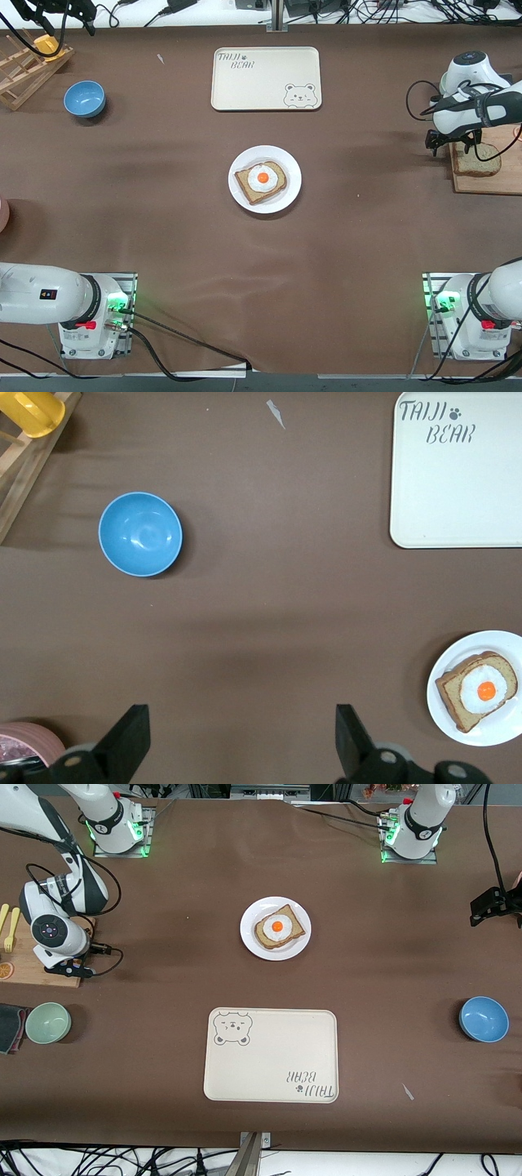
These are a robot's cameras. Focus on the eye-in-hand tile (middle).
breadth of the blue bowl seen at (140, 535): 13.5 cm.
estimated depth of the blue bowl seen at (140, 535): 54.1 cm.
